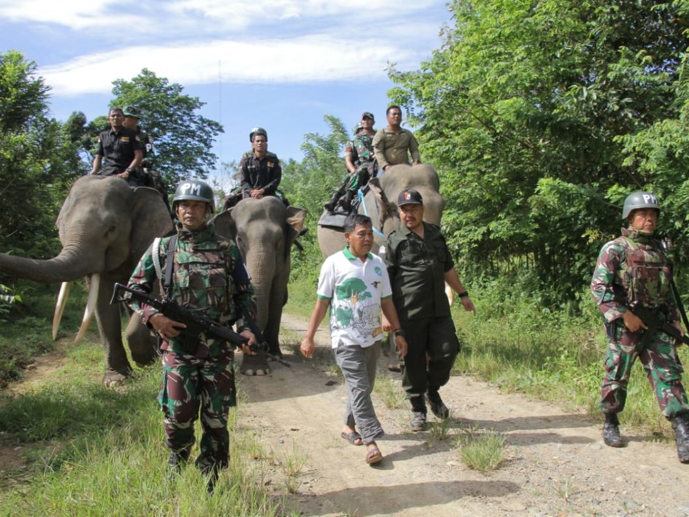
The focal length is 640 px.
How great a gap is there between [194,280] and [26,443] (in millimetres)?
3090

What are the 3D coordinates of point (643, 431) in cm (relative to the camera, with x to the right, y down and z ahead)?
(262, 151, 558)

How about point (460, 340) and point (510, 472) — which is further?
point (460, 340)

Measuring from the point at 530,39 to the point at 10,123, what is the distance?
1335cm

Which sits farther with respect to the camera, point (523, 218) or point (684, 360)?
point (523, 218)

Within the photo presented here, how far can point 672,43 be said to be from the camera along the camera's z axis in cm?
1016

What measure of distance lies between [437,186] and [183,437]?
556 centimetres

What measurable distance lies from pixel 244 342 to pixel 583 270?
25.8 feet

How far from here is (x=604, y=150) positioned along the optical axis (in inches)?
388

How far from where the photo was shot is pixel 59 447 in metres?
5.61

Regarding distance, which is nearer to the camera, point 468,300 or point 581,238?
point 468,300

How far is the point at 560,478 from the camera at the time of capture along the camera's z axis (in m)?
4.65

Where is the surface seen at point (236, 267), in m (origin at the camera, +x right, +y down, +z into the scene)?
(-0.74, 0.06, 4.41)

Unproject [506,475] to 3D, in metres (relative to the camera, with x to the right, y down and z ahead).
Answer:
(1.20, 1.60, 4.73)

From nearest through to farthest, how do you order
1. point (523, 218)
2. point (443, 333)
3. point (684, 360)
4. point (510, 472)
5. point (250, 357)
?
point (510, 472)
point (443, 333)
point (684, 360)
point (250, 357)
point (523, 218)

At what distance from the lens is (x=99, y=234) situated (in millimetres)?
7728

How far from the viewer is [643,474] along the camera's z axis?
15.3ft

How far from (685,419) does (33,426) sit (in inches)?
230

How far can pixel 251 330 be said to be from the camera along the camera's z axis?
436cm

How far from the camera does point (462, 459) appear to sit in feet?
16.2

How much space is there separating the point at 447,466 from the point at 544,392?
2.39 meters

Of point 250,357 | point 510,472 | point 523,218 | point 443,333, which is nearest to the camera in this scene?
point 510,472

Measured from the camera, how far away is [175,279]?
13.8 ft
